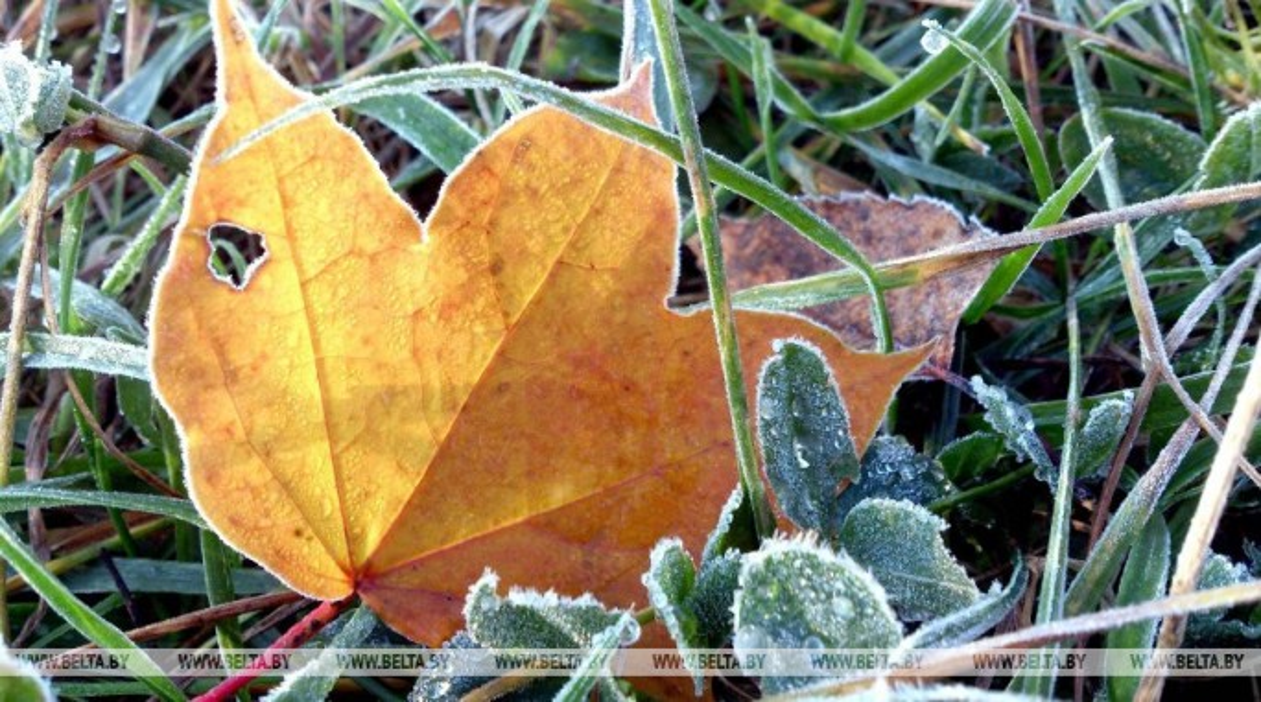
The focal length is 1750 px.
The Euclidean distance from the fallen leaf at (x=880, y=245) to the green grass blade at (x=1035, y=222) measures 3.2 centimetres.
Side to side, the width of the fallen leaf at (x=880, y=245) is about 1.9 centimetres.
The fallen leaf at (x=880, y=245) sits 22.8 centimetres from the camera.
